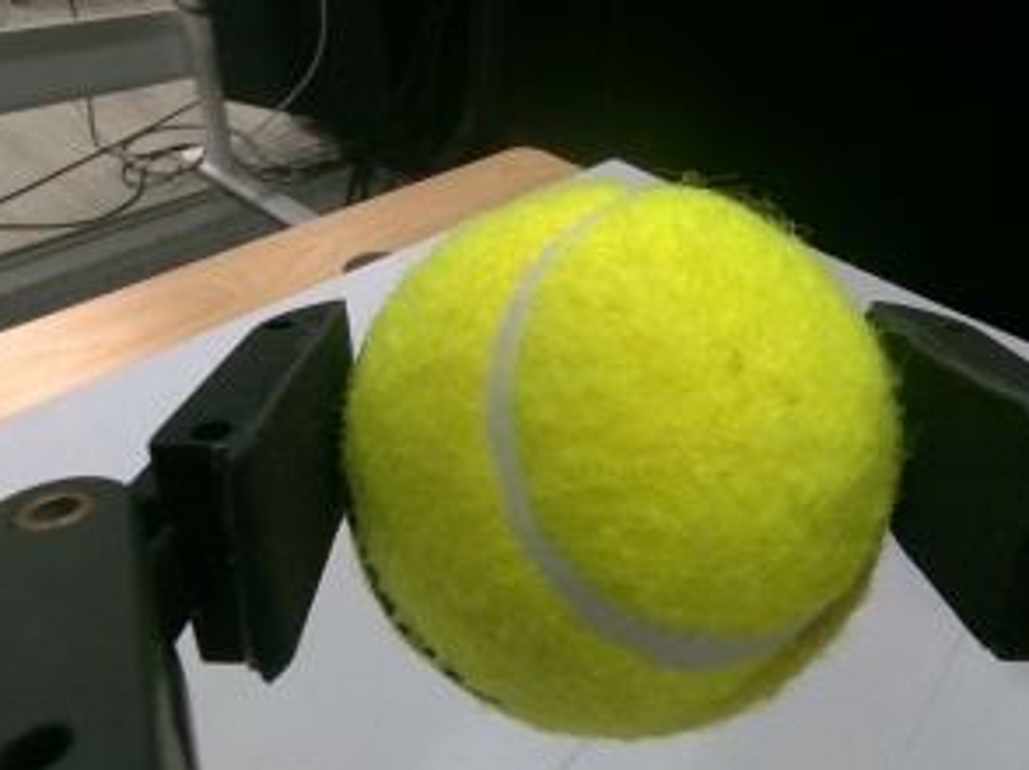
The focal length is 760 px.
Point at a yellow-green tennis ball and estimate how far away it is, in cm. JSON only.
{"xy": [621, 411], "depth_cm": 6.0}
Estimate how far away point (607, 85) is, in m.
1.468
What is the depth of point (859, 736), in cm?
28.6
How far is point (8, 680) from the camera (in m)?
0.053
